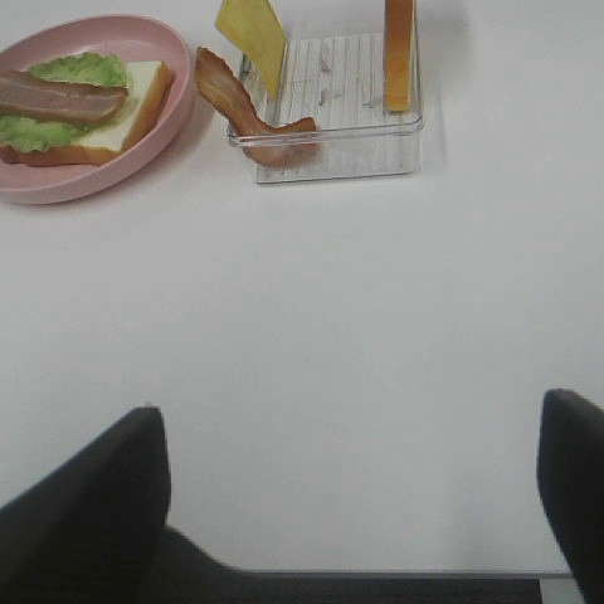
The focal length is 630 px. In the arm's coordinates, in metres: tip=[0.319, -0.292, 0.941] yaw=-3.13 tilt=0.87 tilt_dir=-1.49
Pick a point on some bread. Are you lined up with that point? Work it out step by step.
Bread: pixel (108, 141)
Spot straight below the gripper: (363, 553)
Error right in the picture ~ -0.185 m
Error up in the picture ~ 0.285 m
Picture right, in the arm's axes = (cos(yaw), sin(yaw)) = (cos(-3.13), sin(-3.13)) = (-1.000, -0.012)
Picture up, in the arm's axes = (-sin(yaw), cos(yaw)) = (0.012, -1.000)
Move = error right * picture right + error up * picture up = -0.185 * (-1.000, -0.012) + 0.285 * (0.012, -1.000) = (0.188, -0.283) m
New position = tip + move = (0.319, -0.292) + (0.188, -0.283) = (0.507, -0.575) m
Distance to move = sqrt(0.188**2 + (-0.283)**2) = 0.340 m
Lined up (within 0.02 m)? 0.340 >= 0.02, so no
